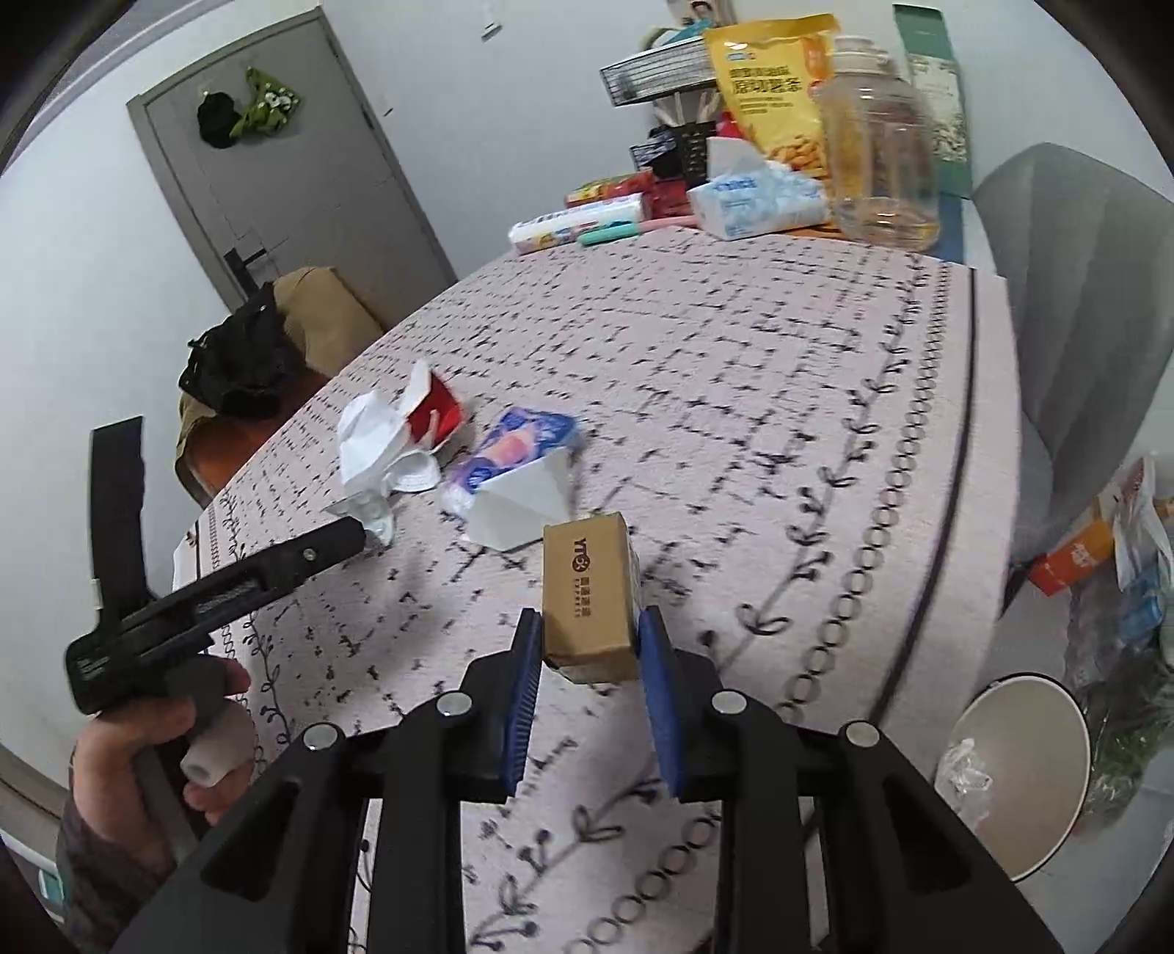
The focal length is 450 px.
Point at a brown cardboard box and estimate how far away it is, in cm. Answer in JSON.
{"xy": [588, 596], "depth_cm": 12.7}
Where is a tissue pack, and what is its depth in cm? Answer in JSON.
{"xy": [756, 197], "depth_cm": 36.2}
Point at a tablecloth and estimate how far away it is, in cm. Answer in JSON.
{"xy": [771, 410], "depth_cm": 22.1}
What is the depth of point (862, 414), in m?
0.199
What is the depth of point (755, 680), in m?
0.139
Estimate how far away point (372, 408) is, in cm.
26.0
